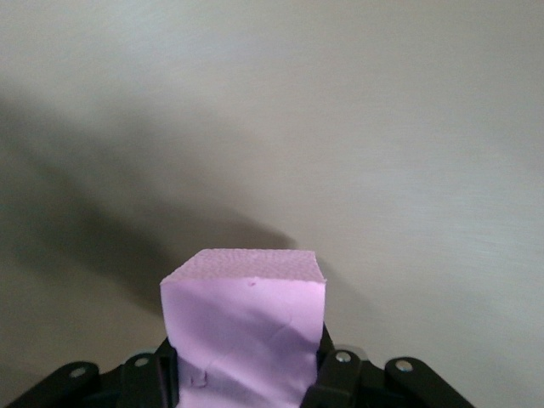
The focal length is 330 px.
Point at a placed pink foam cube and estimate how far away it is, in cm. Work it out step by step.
Pixel: (244, 309)
Opposite edges: (167, 328), (321, 328)
Size in pixels = 321 − 167 = 154 px
True size ≈ 5.7 cm
Depth = focal length × true size ÷ size in pixels = 330 × 5.7 ÷ 154 = 12.2 cm
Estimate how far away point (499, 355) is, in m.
0.200
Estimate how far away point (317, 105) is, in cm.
18.9
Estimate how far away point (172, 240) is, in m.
0.202
